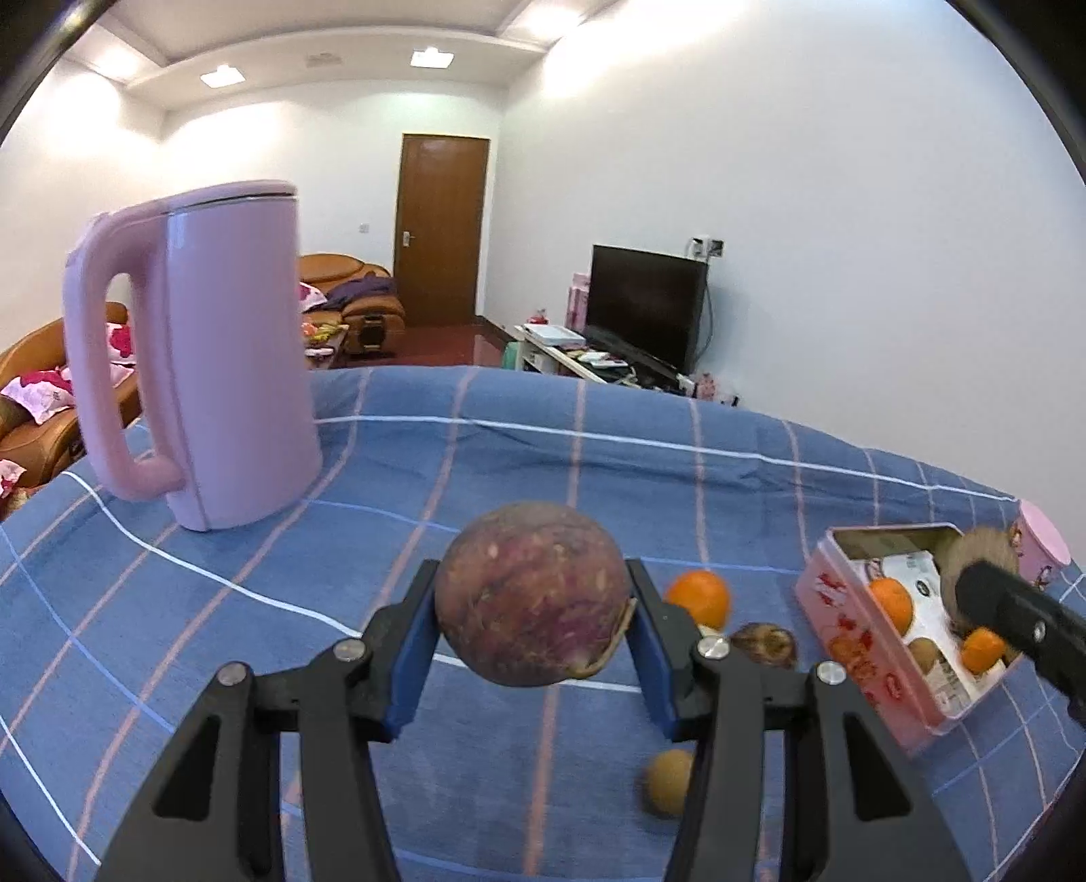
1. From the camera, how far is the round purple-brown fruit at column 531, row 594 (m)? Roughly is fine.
around 0.08 metres
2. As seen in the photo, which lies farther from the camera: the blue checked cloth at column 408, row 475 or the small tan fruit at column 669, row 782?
the blue checked cloth
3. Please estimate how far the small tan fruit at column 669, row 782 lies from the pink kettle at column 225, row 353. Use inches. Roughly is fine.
around 12 inches
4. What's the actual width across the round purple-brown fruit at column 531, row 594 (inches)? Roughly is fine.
around 2 inches
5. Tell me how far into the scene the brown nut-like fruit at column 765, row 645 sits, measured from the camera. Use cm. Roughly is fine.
around 17 centimetres
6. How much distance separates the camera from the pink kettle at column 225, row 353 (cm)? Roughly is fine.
around 18 centimetres
